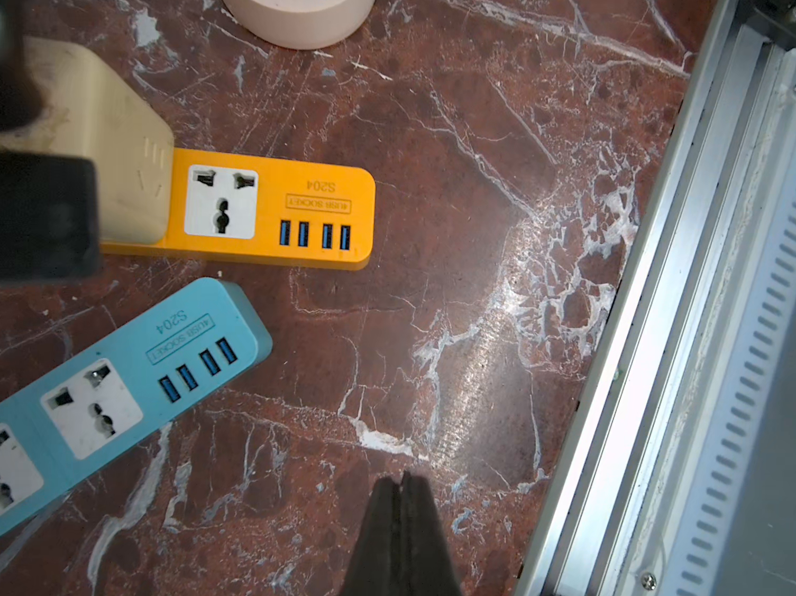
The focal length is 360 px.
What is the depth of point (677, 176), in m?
0.258
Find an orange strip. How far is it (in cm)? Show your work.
Location: (280, 210)
Edge pixels: (237, 260), (244, 156)
Size in the image = √((244 - 237)² + (260 - 156)²) = 104 px
Actual size ≈ 5.2 cm
Distance = focal length × actual size / size in the image = 360 × 5.2 / 104 = 18.0 cm
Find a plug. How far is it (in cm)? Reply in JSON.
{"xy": [116, 160], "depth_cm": 13.3}
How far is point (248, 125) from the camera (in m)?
0.216
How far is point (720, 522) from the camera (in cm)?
24.6
